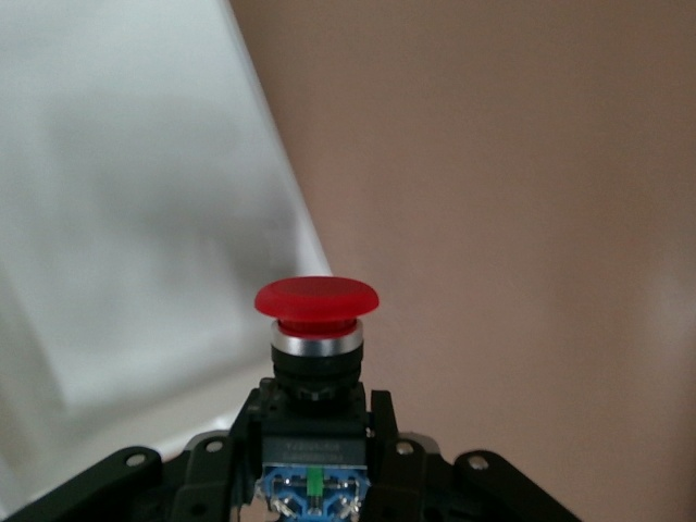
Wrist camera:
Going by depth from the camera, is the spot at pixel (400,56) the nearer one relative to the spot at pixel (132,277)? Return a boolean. False
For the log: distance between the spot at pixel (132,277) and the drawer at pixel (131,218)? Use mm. 37 millimeters
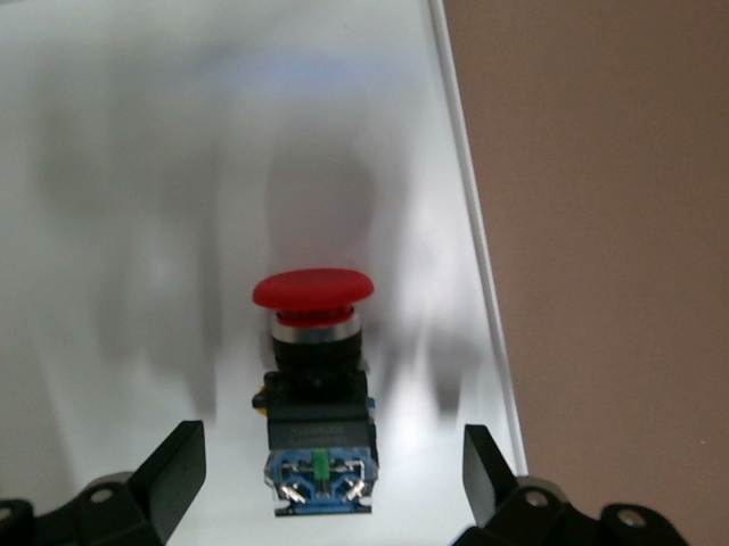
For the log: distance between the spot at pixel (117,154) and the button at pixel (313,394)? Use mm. 109 millimeters
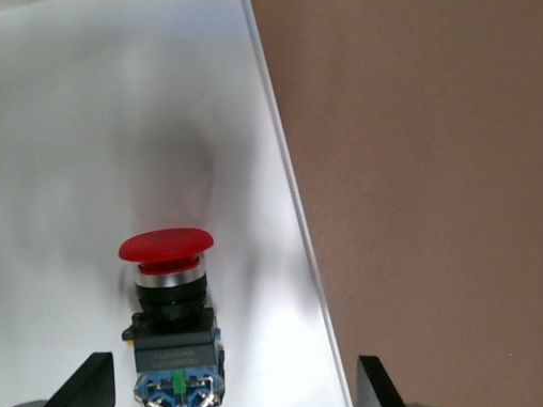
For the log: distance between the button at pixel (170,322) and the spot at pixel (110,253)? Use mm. 52 millimeters
